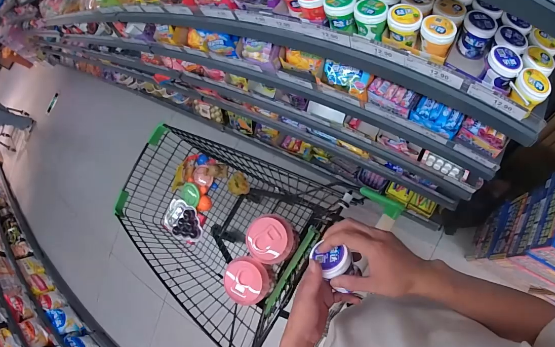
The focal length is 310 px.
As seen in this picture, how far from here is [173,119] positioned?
73.09 inches

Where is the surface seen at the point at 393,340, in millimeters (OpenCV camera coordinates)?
(122, 183, 289)

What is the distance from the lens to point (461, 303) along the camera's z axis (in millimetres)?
311

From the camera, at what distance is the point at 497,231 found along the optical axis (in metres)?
0.790

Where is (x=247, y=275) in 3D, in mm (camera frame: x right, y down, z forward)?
(-100, 304, 918)

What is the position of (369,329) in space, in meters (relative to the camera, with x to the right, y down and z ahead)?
(0.109, 0.195, 0.342)

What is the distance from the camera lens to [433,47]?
41.7cm

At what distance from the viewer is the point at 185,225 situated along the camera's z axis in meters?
1.113

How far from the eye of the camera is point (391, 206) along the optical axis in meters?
0.541

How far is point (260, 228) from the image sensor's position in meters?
0.953

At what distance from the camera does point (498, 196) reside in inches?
33.69

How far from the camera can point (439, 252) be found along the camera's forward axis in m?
1.264
